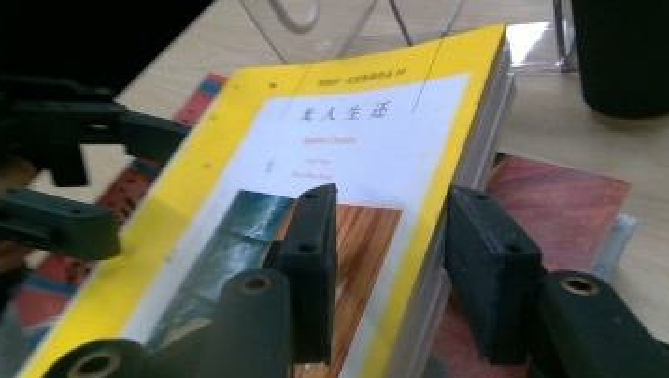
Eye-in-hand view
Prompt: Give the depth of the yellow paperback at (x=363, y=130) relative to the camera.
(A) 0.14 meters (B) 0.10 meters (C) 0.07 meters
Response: (A)

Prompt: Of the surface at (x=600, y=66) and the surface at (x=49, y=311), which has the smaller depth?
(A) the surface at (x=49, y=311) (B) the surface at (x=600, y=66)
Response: (B)

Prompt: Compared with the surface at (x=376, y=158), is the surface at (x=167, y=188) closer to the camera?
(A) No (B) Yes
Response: (A)

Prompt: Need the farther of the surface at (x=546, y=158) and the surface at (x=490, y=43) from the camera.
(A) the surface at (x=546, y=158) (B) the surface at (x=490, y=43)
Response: (A)

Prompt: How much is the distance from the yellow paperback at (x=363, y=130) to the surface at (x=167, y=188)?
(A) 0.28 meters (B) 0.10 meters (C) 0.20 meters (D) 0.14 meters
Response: (B)

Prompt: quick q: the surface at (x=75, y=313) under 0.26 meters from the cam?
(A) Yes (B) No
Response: (A)

